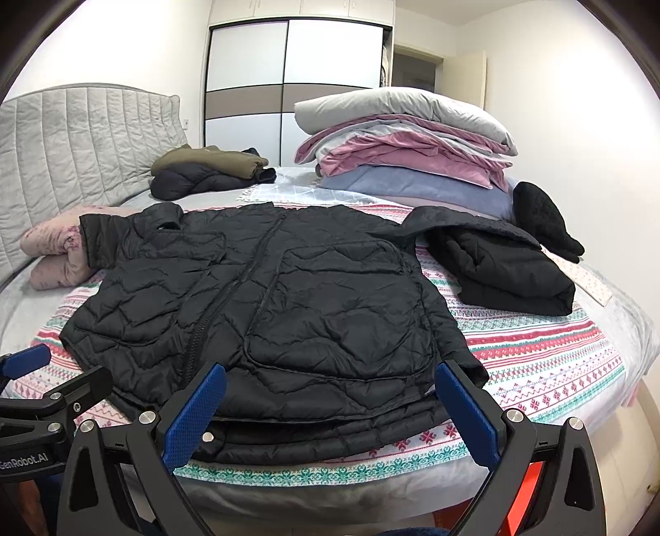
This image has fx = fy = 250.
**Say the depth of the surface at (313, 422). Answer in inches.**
7.6

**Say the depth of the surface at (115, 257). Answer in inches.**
15.7

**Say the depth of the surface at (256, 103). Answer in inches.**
67.6

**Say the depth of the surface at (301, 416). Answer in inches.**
7.5

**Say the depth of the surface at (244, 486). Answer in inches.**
6.2

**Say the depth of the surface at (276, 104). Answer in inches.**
68.5

